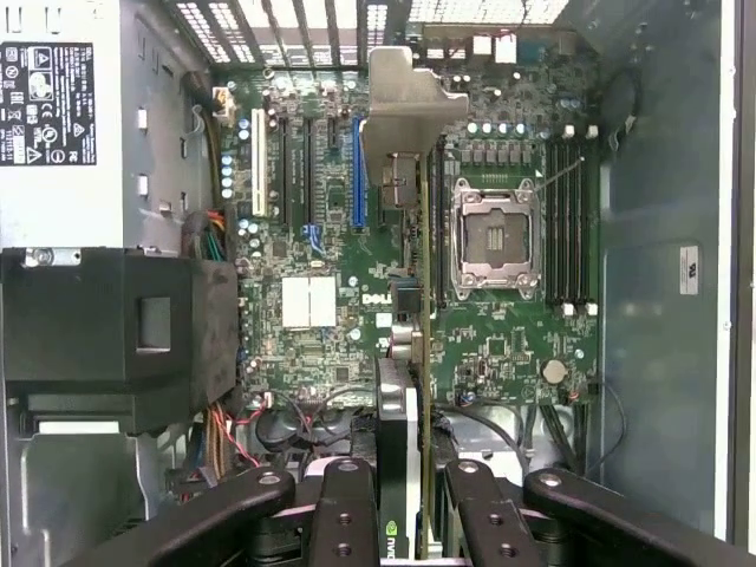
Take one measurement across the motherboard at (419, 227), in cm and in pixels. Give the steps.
Actual size ≈ 30.5 cm
Edges: (234, 230), (597, 225)
Apparent size = √((597 - 234)² + (230 - 225)²) = 363 px
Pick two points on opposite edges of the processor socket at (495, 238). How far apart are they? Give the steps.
Actual size ≈ 8.3 cm
Edges: (495, 190), (495, 288)
Apparent size = 288 - 190 = 98 px
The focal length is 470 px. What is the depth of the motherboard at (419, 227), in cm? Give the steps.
Depth = focal length × actual size / apparent size = 470 × 30.5 / 363 = 39.5 cm
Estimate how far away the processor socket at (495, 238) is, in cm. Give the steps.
Depth = focal length × actual size / apparent size = 470 × 8.3 / 98 = 39.8 cm
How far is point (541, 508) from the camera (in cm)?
9.4
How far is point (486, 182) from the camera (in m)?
0.393
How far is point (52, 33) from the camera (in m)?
0.239
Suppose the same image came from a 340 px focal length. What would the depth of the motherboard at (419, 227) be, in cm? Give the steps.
Depth = focal length × actual size / apparent size = 340 × 30.5 / 363 = 28.6 cm
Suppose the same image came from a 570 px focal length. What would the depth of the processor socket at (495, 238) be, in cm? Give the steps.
Depth = focal length × actual size / apparent size = 570 × 8.3 / 98 = 48.3 cm
